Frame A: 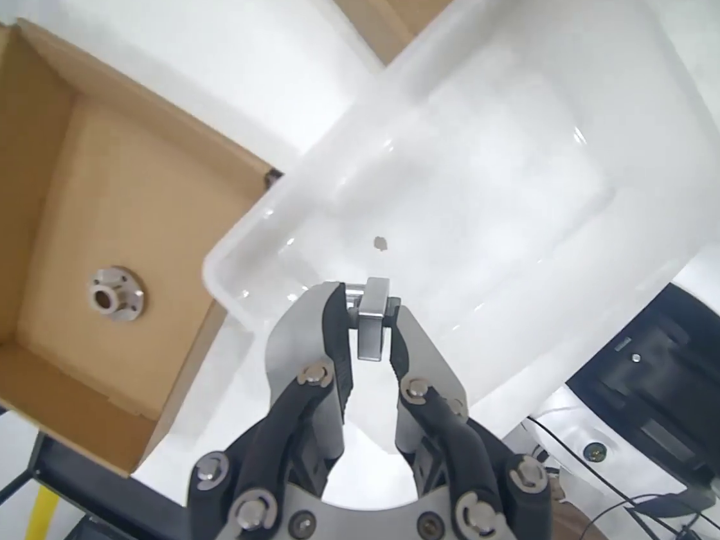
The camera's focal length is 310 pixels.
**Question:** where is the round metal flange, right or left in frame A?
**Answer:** Left

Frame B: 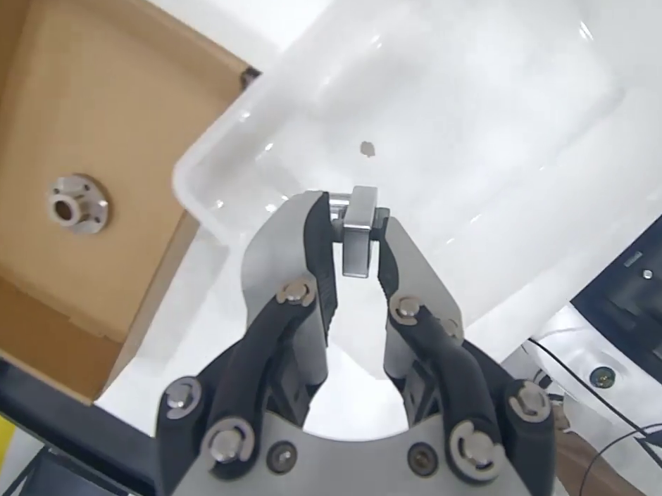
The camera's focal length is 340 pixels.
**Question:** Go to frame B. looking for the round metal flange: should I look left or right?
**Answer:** Left

